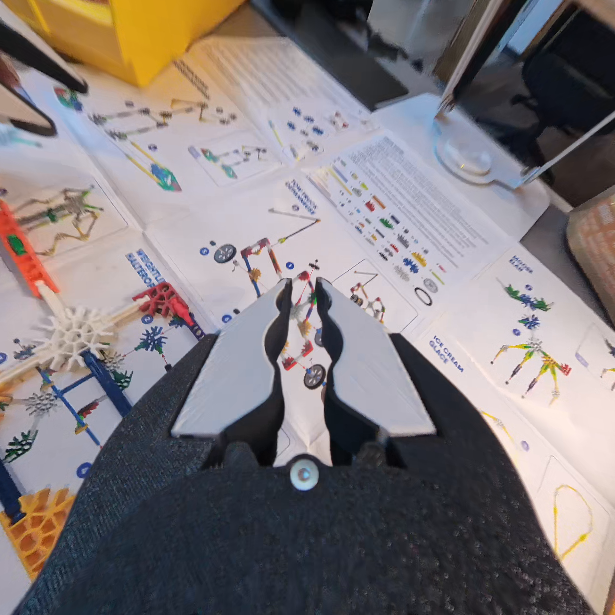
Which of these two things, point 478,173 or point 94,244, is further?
point 478,173

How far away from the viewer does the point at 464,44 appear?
1752mm

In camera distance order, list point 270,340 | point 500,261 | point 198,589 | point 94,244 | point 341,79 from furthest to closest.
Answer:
1. point 341,79
2. point 500,261
3. point 94,244
4. point 270,340
5. point 198,589

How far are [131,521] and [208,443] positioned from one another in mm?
18

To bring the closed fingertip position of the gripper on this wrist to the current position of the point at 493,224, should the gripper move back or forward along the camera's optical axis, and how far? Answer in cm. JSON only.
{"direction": "forward", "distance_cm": 12.9}

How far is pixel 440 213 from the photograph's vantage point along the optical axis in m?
0.272

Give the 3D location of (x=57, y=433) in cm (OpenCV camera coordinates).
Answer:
(-13.0, 6.6, 13.4)

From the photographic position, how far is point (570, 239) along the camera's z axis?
0.304 m

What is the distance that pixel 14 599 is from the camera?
4.30 inches

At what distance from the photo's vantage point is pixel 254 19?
1.096ft

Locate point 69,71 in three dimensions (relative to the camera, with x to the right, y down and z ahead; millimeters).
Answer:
(-128, -127, 139)

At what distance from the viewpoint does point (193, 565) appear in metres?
0.040

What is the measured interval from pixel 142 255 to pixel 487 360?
0.918ft

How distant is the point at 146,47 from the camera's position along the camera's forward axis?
0.734 ft

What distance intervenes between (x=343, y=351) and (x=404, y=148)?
1.024 ft

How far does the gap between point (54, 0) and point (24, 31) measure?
4.43 inches

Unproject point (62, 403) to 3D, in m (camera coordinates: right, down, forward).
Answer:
(-0.133, 0.052, 0.140)

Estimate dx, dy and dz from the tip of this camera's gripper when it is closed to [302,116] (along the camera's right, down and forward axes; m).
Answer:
(-0.005, -0.192, 0.126)

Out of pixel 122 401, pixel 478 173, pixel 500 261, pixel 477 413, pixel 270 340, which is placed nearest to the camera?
pixel 477 413

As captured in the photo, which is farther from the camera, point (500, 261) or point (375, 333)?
point (500, 261)

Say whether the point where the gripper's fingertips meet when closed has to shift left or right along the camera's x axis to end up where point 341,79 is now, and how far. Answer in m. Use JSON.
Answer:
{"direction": "right", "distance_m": 0.044}

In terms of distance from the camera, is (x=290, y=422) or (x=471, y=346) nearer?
(x=290, y=422)

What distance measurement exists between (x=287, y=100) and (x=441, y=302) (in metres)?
0.269

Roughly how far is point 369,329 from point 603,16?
29.0 cm

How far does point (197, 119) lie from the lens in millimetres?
242

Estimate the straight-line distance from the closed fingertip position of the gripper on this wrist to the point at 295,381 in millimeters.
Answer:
68

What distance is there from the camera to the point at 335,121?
11.38 inches
